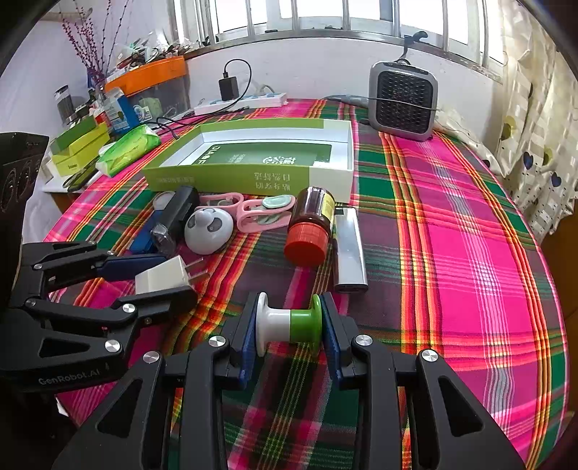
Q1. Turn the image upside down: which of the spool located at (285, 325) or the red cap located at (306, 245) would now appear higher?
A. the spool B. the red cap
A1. A. the spool

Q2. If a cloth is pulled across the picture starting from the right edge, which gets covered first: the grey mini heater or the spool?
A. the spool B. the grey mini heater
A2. B. the grey mini heater

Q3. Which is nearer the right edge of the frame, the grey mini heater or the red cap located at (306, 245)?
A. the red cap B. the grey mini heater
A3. B. the grey mini heater

